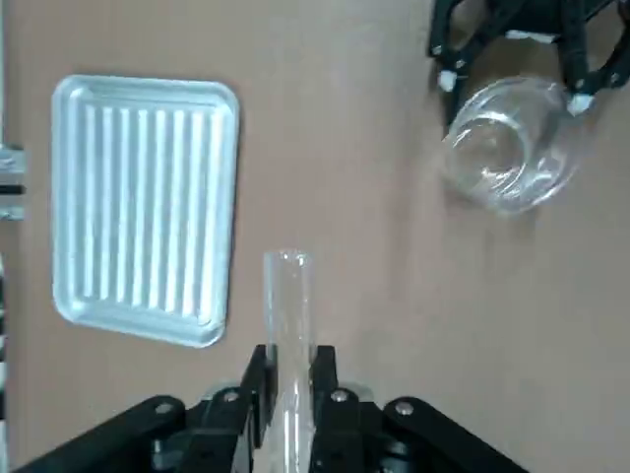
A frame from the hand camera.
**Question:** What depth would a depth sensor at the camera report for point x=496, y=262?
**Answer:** 33.7 cm

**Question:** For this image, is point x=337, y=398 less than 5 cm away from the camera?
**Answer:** No

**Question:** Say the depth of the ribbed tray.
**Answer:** 38.9 cm

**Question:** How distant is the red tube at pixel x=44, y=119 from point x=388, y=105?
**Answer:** Red tube not found

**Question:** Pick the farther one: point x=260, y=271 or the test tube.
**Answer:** Point x=260, y=271

